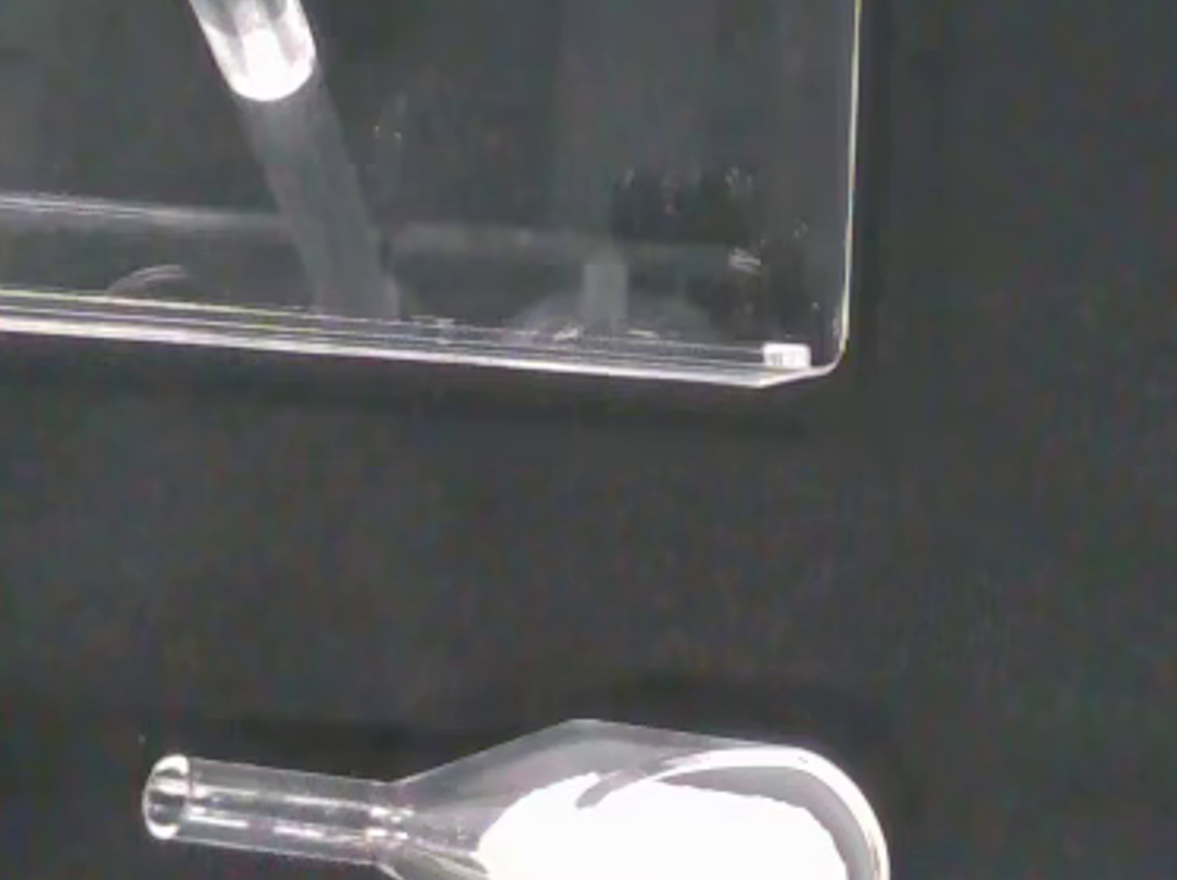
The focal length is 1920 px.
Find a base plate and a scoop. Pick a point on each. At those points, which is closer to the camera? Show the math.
Base plate: at (642, 86), depth ~ 33.0 cm
Scoop: at (610, 862), depth ~ 27.5 cm
Comparison: 27.5 < 33.0
Answer: scoop
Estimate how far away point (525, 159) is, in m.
0.325
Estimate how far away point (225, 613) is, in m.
0.297
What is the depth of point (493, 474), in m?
0.305
